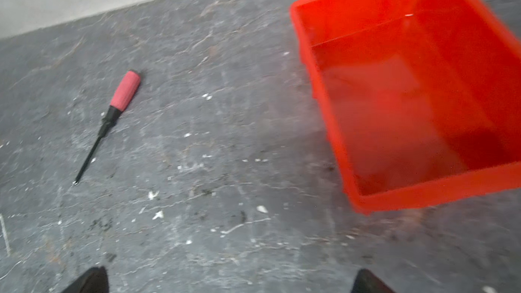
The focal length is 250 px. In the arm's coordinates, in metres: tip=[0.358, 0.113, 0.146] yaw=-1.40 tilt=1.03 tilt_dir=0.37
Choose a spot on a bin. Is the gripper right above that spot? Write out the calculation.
Bin: at (470, 190)
Going straight down, the gripper lands at: (281, 287)
Error right in the image ≈ 0.121 m
Error up in the image ≈ 0.042 m
Image right, in the arm's axes = (cos(yaw), sin(yaw)) = (cos(-1.40), sin(-1.40)) = (0.170, -0.985)
Image up, in the arm's axes = (-sin(yaw), cos(yaw)) = (0.985, 0.170)
Move = error right · image right + error up · image up = 0.121 · (0.170, -0.985) + 0.042 · (0.985, 0.170) = (0.062, -0.112) m
Target = tip + move = (0.358, 0.113) + (0.062, -0.112) = (0.420, 0.001) m
Distance to move = √(0.062² + (-0.112)²) = 0.128 m
Lined up (within 0.02 m)? 0.128 ≥ 0.02, so no
